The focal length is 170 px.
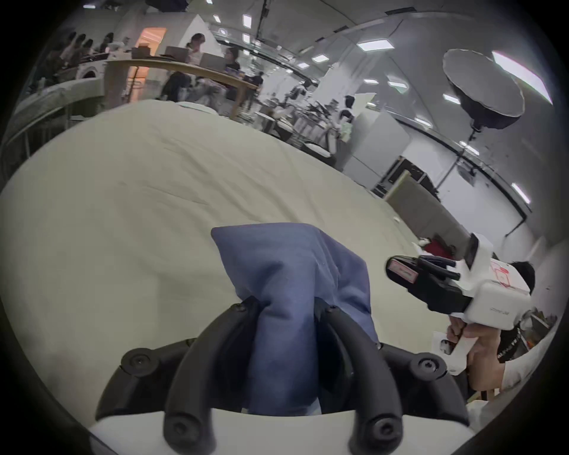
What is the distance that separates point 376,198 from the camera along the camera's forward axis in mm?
1169

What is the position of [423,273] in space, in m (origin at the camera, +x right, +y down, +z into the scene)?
(0.166, 0.054, 0.154)

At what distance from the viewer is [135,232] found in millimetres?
152

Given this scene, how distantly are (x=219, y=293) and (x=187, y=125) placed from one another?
58.2cm

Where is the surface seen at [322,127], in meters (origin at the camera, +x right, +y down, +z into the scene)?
(0.808, -2.151, 3.141)

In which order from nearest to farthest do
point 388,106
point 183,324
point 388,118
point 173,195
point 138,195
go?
point 183,324 < point 138,195 < point 173,195 < point 388,118 < point 388,106

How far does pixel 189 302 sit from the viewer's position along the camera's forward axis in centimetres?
14.0

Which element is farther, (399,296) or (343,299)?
(399,296)

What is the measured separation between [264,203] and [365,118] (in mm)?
3824

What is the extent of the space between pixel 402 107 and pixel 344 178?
30.215 ft

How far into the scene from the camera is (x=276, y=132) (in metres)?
3.198

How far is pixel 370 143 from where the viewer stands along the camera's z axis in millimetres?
2801

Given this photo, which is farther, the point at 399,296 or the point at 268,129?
the point at 268,129

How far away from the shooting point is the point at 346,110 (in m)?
2.341

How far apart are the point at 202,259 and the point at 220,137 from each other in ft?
1.597

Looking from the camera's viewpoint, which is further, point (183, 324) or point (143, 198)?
point (143, 198)

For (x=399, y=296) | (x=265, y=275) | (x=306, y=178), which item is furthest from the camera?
(x=306, y=178)

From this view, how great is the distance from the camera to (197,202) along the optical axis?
242 millimetres

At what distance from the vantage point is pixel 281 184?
0.441 metres

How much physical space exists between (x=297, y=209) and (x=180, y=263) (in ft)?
0.908

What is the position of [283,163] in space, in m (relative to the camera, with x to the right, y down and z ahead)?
(-0.006, -0.239, 0.592)

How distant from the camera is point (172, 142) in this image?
1.087ft

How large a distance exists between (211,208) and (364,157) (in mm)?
3558
